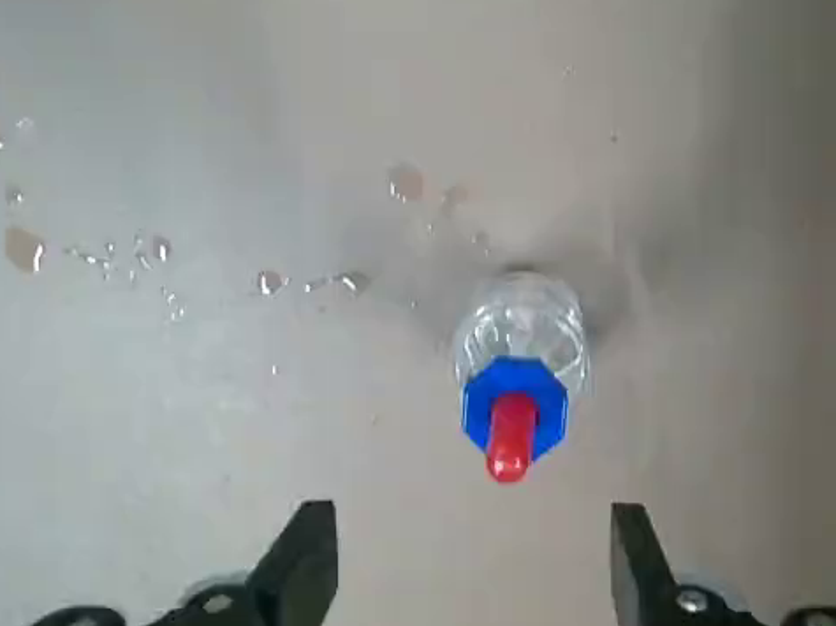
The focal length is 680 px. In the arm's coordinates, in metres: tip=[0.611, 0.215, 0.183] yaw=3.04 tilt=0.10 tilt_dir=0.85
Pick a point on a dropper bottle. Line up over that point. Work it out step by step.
Dropper bottle: at (518, 354)
Spot straight below the gripper: (497, 430)
Error right in the picture ≈ 0.005 m
Error up in the picture ≈ 0.013 m
Picture right, in the arm's axes = (cos(yaw), sin(yaw)) = (cos(3.04), sin(3.04)) = (-0.995, 0.101)
Picture up, in the arm's axes = (-sin(yaw), cos(yaw)) = (-0.101, -0.995)
Move = error right · picture right + error up · picture up = 0.005 · (-0.995, 0.101) + 0.013 · (-0.101, -0.995) = (-0.006, -0.012) m
Goal = tip + move = (0.611, 0.215) + (-0.006, -0.012) = (0.605, 0.203) m
Length of the move = √((-0.006)² + (-0.012)²) = 0.013 m
Lined up before moving (within 0.02 m)? 0.013 < 0.02, so yes
